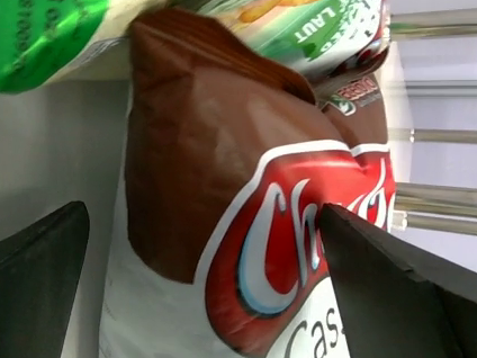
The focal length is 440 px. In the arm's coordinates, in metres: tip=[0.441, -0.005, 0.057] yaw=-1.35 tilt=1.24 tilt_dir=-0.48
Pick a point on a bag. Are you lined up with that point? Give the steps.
Bag: at (222, 323)
Spot straight below the gripper: (206, 215)
Offset right in the image ~ -0.028 m (as if seen from straight overhead; perspective puts the point's pixel right of the landing spot)
Offset up in the image ~ -0.023 m
Image right, in the arm's axes = (cos(yaw), sin(yaw)) = (cos(-1.35), sin(-1.35)) = (0.219, -0.976)
Image up, in the arm's axes = (-sin(yaw), cos(yaw)) = (0.976, 0.219)
Move = offset right * image right + offset up * image up = -0.028 * (0.219, -0.976) + (-0.023) * (0.976, 0.219) = (-0.029, 0.022) m
Target = tip + move = (0.441, -0.005) + (-0.029, 0.022) = (0.412, 0.017) m
Distance to move = sqrt((-0.029)**2 + 0.022**2) = 0.036 m
Lined up (within 0.02 m)? 0.036 >= 0.02, so no
